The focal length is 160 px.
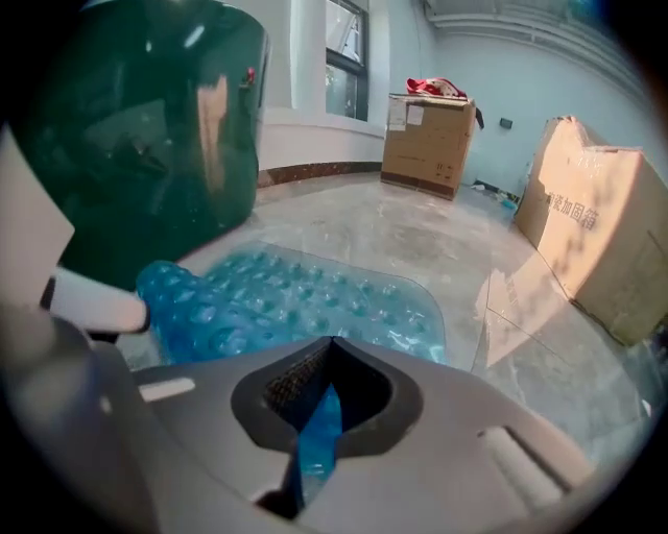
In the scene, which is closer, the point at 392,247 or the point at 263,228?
the point at 392,247

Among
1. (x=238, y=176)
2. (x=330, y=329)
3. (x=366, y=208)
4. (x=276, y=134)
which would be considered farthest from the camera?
(x=276, y=134)

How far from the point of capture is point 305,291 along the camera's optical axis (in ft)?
0.76

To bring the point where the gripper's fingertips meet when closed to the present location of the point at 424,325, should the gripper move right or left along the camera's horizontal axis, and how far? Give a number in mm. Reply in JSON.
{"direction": "right", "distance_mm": 127}

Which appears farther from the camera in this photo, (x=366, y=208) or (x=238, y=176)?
(x=366, y=208)

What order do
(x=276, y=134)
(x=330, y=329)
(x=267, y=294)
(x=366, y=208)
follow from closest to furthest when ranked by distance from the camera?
(x=330, y=329), (x=267, y=294), (x=366, y=208), (x=276, y=134)

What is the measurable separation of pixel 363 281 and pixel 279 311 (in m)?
0.14

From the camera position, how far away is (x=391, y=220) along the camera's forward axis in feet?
1.46

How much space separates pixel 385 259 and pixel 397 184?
78.7cm

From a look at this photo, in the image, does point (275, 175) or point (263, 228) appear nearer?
point (263, 228)

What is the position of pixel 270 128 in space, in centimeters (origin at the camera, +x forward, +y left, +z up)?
(65.0, 32.6, 69.0)

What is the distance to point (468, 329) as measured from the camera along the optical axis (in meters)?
0.17

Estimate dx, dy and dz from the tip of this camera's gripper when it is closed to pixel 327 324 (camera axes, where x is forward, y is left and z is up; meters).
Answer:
(0.083, 0.001, -0.027)

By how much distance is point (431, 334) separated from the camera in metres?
0.17

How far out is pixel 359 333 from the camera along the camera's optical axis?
180mm

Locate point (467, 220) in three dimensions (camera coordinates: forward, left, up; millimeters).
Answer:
(501, -521, 159)

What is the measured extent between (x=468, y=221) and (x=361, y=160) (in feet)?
3.30

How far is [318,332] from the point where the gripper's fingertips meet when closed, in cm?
8.2

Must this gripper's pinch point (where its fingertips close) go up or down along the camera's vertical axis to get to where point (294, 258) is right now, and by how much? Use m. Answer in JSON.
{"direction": "up", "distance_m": 0.059}

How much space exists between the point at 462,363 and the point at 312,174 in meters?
1.10

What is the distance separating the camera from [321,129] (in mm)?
832

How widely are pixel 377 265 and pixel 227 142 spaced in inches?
15.77

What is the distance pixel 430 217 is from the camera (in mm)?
485

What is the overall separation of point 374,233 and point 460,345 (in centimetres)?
29.1

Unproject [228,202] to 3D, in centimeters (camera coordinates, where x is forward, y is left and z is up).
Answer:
(33.2, 25.7, 14.2)

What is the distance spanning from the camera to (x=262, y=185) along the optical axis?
0.78m

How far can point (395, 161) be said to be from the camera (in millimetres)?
800
